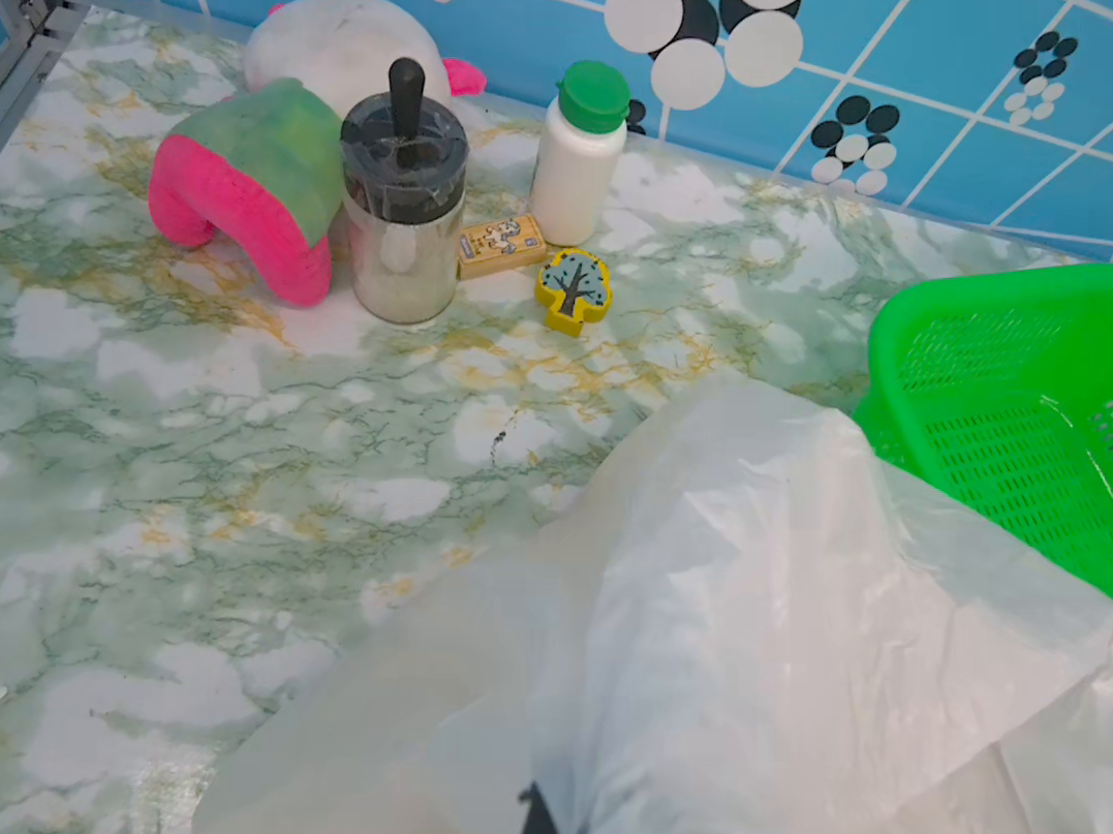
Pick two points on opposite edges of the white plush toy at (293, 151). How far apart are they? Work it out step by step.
Physical size ≈ 17.2 cm
Opposite edges: (229, 235), (402, 10)
Size in the image = √((402 − 229)² + (235 − 10)²) = 284 px
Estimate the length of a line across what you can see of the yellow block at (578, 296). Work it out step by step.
Physical size ≈ 5.1 cm
Opposite edges: (551, 256), (596, 323)
Size in the image = √((596 − 551)² + (323 − 256)²) = 81 px
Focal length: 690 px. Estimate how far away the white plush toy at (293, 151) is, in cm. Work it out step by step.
Distance = focal length × physical size / size in the image = 690 × 17.2 / 284 = 41.8 cm
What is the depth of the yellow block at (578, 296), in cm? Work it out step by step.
Distance = focal length × physical size / size in the image = 690 × 5.1 / 81 = 43.4 cm
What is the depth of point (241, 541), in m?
0.353
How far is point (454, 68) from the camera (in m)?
0.458
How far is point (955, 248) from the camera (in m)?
0.572
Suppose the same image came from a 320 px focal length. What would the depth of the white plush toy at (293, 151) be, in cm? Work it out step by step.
Distance = focal length × physical size / size in the image = 320 × 17.2 / 284 = 19.4 cm
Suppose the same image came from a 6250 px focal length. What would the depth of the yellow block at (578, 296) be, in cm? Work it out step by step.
Distance = focal length × physical size / size in the image = 6250 × 5.1 / 81 = 393.5 cm
